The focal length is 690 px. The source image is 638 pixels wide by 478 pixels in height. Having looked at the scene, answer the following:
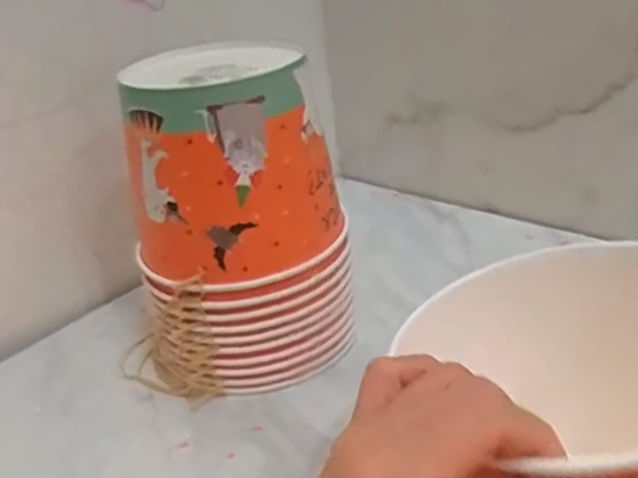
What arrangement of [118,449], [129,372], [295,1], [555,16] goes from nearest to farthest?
[118,449]
[129,372]
[295,1]
[555,16]

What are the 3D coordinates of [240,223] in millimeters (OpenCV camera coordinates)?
(-51, -10, 450)

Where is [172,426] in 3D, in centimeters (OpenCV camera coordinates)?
(-10.4, 13.3, 48.7)

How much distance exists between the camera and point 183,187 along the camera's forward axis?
1.461 ft

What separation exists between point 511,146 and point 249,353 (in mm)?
340

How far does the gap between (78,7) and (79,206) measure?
0.166 meters

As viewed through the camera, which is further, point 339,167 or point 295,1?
point 339,167

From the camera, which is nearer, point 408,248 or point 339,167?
point 408,248

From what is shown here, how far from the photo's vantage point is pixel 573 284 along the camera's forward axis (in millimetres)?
360

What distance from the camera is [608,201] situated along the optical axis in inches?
24.78

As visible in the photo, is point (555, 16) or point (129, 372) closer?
point (129, 372)

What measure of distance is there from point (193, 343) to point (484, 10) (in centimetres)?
57.6

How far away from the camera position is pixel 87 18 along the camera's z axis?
0.582m

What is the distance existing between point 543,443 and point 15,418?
1.258 feet

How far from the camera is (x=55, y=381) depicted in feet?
1.733

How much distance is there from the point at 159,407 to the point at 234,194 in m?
0.175

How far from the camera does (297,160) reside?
0.456m

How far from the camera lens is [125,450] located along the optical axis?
0.461m

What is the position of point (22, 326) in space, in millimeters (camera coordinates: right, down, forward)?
(-259, 76, 598)

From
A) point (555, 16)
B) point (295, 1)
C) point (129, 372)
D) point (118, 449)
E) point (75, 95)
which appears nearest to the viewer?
point (118, 449)

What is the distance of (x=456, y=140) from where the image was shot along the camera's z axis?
2.276ft

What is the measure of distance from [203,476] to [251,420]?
0.057 m

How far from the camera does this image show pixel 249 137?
0.432m
